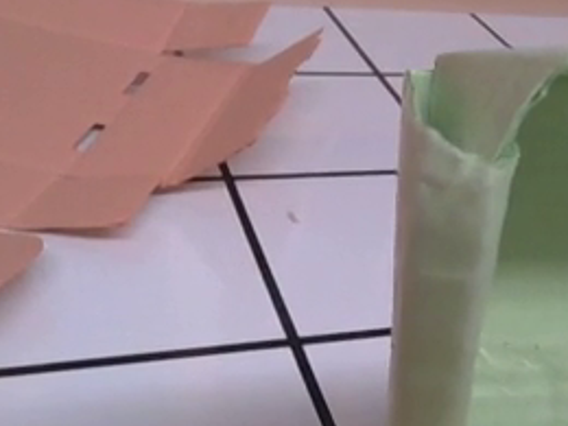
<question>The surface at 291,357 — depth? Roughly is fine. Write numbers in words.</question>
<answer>two hundred sixty-one millimetres</answer>
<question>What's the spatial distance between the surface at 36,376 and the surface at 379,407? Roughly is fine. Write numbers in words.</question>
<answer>ninety-six millimetres</answer>
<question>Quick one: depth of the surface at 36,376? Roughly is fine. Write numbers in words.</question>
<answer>two hundred forty-five millimetres</answer>
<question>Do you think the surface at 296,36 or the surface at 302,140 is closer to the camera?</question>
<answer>the surface at 302,140</answer>
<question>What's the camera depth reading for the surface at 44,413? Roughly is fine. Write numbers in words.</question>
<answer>two hundred thirty-four millimetres</answer>
